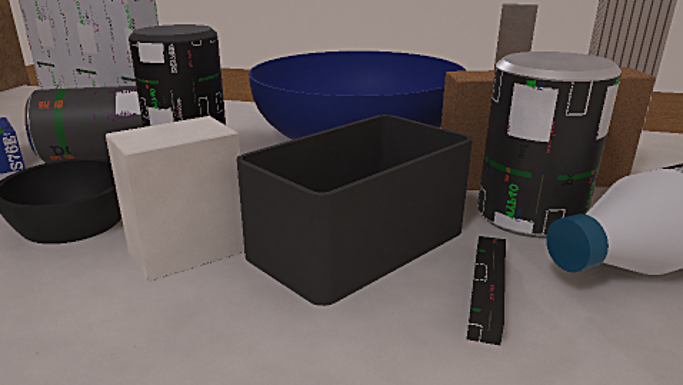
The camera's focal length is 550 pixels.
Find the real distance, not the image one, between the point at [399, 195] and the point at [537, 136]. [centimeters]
9.9
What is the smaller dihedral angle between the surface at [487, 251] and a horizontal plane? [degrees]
0
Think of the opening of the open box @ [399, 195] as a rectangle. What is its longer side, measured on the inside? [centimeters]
12.9
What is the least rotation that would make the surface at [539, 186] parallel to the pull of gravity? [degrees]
0
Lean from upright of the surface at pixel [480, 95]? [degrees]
0
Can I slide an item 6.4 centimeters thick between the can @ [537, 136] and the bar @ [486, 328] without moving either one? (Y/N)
N
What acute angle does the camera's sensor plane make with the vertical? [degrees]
24
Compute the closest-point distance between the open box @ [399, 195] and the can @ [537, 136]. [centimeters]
2.1
